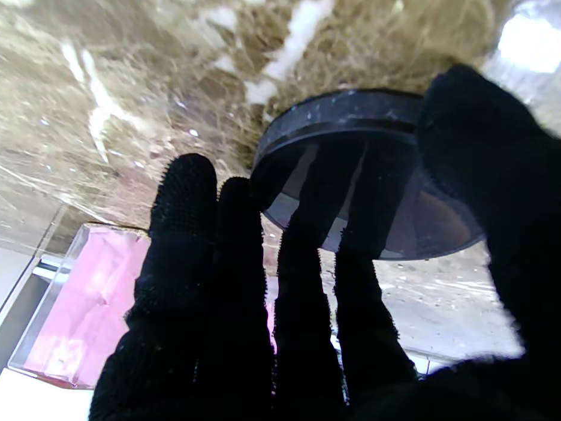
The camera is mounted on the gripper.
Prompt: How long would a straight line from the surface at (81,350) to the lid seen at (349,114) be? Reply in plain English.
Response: ~0.224 meters

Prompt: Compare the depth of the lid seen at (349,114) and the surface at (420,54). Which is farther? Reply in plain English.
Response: The lid seen at (349,114) is the more distant one.

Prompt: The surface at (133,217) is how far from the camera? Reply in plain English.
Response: Its depth is about 0.231 meters.

